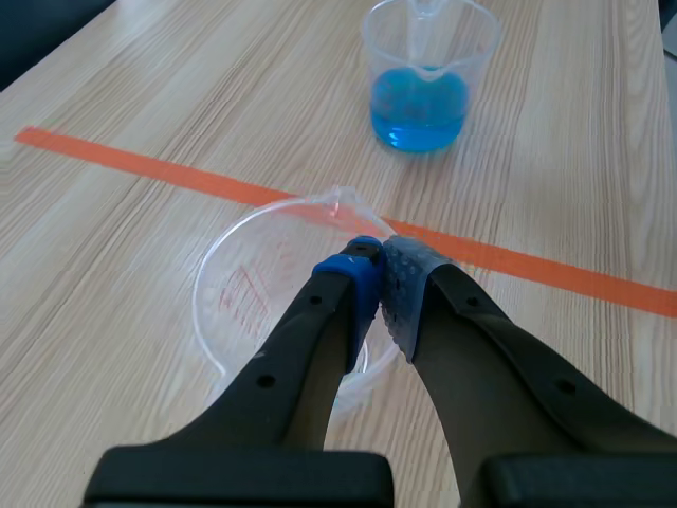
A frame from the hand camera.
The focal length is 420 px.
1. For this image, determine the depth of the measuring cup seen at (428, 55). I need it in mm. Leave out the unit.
336
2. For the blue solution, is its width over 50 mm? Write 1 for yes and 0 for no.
1
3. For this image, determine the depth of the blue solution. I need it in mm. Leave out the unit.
298
